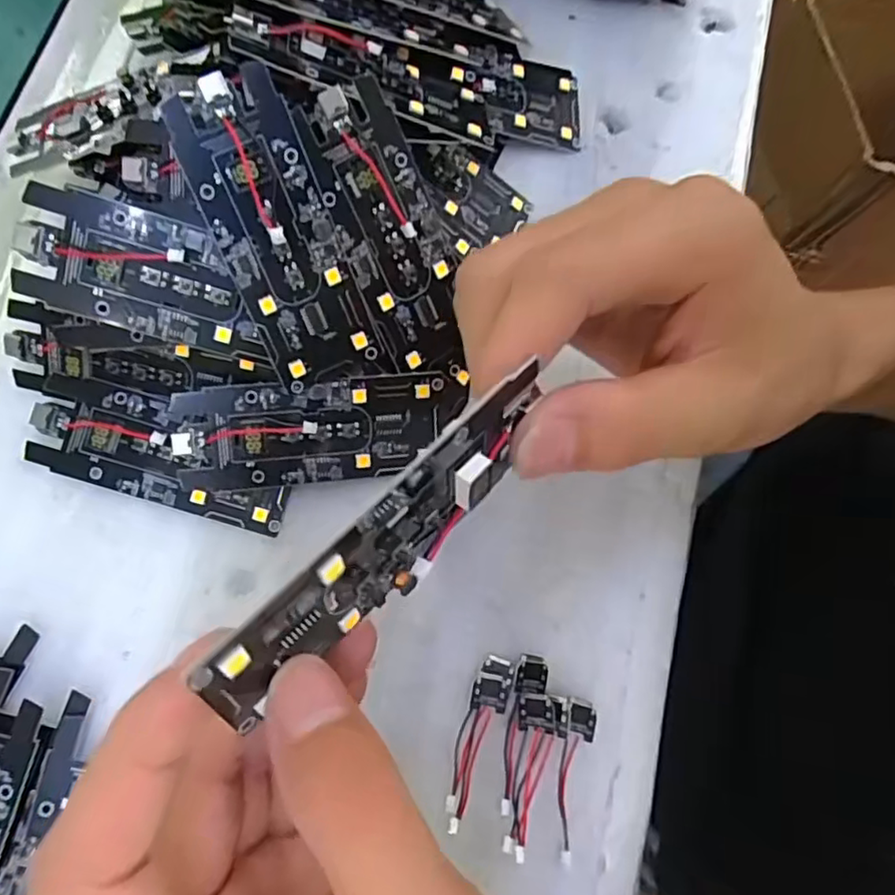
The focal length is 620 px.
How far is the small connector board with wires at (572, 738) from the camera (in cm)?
21.2
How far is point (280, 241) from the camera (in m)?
0.203
